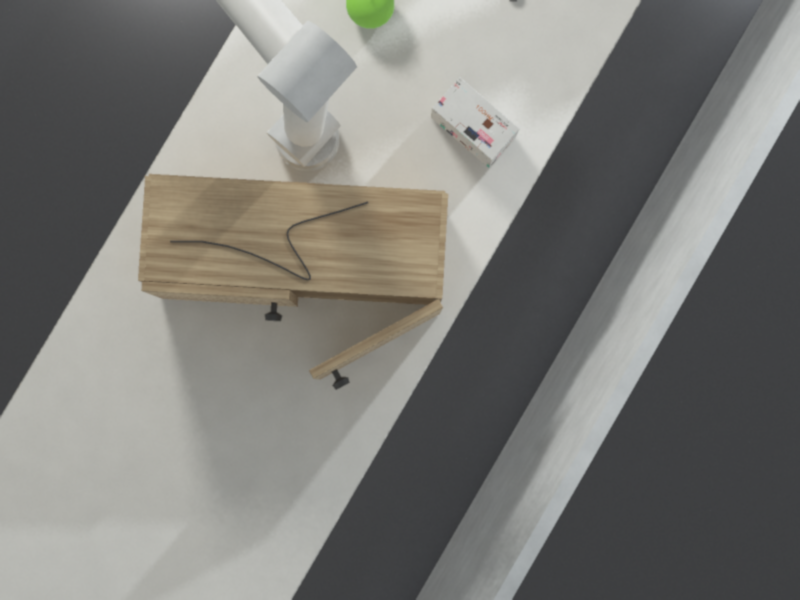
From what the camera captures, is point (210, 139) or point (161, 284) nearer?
point (161, 284)

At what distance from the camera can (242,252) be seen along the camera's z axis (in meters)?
2.129

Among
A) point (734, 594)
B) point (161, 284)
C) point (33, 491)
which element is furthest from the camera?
point (734, 594)

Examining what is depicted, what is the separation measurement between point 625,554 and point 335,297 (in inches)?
41.29

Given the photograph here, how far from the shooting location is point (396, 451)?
119.37 inches

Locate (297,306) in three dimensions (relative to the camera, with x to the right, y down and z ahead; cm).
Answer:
(-16.0, 1.0, 230.3)

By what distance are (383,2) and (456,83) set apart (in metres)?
0.172

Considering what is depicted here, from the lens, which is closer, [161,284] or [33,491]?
[161,284]

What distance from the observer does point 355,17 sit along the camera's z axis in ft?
7.509

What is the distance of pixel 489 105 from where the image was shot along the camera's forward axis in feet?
7.388

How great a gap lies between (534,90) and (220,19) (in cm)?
98.9

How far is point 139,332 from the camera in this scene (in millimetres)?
2312

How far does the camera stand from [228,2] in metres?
1.720

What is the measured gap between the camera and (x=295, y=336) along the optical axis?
7.582 ft

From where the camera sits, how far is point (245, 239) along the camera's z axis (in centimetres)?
213.0

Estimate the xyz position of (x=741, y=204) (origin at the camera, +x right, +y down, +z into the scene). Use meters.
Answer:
(0.708, -0.198, 3.062)

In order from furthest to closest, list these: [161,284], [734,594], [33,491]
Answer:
1. [734,594]
2. [33,491]
3. [161,284]

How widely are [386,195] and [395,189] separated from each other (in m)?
0.016

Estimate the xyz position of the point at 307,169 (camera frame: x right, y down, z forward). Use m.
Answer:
(-0.144, -0.204, 2.303)

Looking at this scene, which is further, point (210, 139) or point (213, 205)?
point (210, 139)

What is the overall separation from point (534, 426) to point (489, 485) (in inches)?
9.65

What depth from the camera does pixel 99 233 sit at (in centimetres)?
306.0

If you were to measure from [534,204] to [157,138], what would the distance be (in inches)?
31.33
